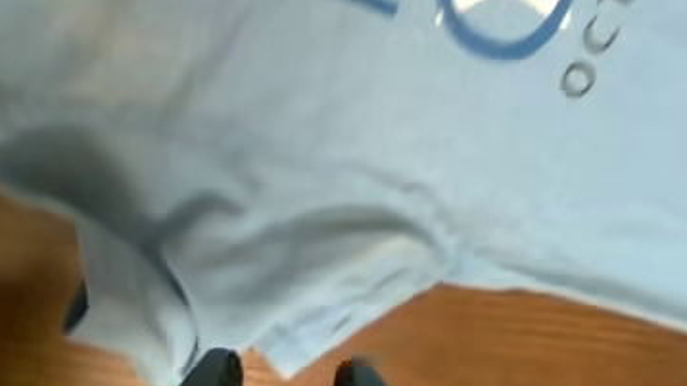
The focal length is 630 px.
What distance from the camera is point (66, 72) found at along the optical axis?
22.4cm

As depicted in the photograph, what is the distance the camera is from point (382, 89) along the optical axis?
25.1cm

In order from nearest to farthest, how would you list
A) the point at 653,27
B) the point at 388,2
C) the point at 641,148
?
the point at 388,2 → the point at 653,27 → the point at 641,148

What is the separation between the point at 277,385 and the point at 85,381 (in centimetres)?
8.8

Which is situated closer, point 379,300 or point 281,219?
point 281,219

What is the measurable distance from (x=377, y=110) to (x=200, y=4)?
8.1cm

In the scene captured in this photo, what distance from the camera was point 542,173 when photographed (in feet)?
0.922

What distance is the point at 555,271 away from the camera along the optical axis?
304mm

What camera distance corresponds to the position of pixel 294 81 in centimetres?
24.3

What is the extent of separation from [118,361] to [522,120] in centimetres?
20.7

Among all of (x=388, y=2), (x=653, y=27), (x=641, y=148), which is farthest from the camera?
(x=641, y=148)

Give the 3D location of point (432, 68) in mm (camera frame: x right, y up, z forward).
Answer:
(35, 50, 252)

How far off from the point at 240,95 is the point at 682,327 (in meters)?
0.254

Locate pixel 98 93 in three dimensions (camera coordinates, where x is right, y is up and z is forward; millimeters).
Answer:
(-93, 38, 229)

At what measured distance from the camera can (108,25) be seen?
220mm

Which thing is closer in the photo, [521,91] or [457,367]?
[521,91]

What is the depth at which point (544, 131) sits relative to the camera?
27.3cm

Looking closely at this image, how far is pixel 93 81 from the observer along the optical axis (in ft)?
0.745

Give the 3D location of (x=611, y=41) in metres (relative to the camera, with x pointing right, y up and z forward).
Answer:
(0.109, 0.063, 0.262)

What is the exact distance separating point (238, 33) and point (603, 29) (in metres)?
0.148

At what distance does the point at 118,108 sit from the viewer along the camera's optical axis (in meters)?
0.233

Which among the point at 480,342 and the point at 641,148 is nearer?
the point at 641,148
